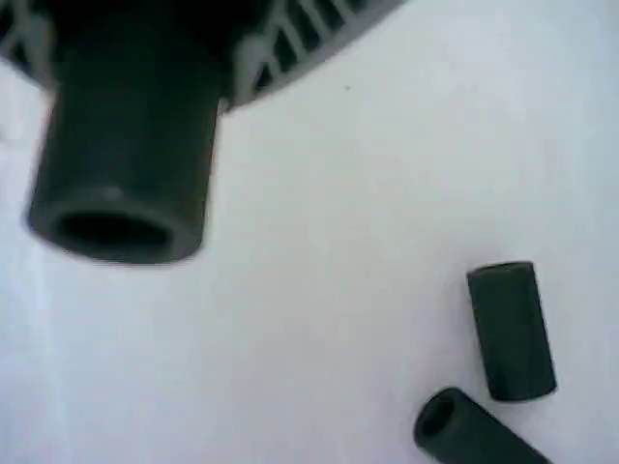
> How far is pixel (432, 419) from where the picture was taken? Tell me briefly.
225 mm.
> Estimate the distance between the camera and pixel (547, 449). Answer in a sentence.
It's about 220 mm away.
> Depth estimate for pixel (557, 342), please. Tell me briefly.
Close to 216 mm.
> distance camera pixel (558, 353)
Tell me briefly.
Roughly 217 mm.
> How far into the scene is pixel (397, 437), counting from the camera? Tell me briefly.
About 236 mm.
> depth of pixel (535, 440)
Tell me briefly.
Close to 221 mm.
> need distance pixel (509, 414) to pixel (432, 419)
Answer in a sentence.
It comes to 38 mm.
